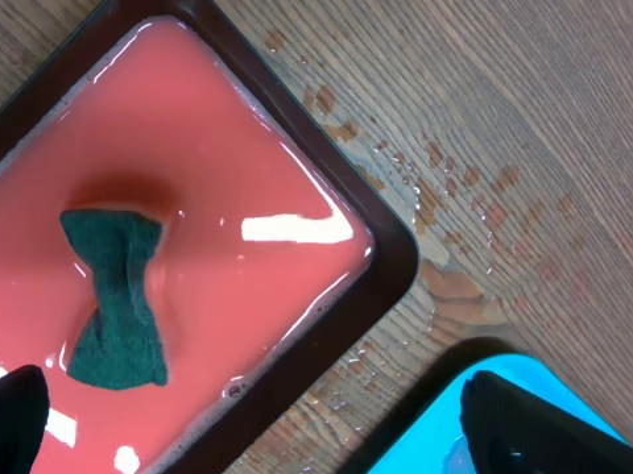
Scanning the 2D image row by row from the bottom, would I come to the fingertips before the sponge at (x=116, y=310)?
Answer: Yes
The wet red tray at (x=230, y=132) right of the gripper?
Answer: No
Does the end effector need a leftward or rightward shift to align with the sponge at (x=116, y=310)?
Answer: Left
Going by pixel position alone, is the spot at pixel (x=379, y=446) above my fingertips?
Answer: No
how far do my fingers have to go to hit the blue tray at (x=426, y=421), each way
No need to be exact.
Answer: Right by 112mm; down by 158mm; forward by 127mm
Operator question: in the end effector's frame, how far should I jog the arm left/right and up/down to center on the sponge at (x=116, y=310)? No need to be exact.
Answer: Left by 64mm; down by 46mm
